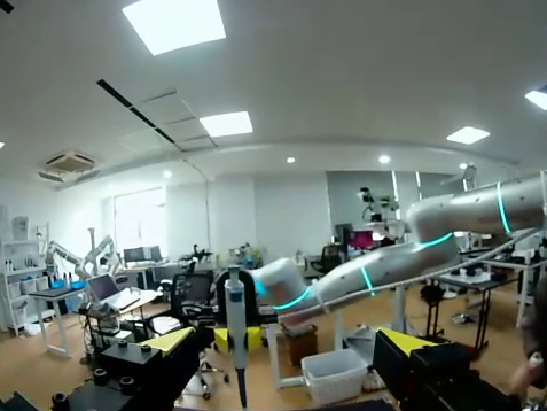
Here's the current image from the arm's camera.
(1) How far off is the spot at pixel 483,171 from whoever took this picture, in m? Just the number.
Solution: 4.27
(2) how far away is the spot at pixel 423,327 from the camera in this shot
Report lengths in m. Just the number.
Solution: 2.19
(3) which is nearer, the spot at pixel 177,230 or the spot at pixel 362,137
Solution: spot at pixel 362,137
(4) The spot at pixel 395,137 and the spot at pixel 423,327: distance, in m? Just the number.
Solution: 2.90
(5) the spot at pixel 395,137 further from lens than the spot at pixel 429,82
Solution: yes
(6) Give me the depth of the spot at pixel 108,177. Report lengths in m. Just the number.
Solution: 3.80
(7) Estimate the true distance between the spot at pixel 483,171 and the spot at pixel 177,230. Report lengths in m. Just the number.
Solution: 7.34
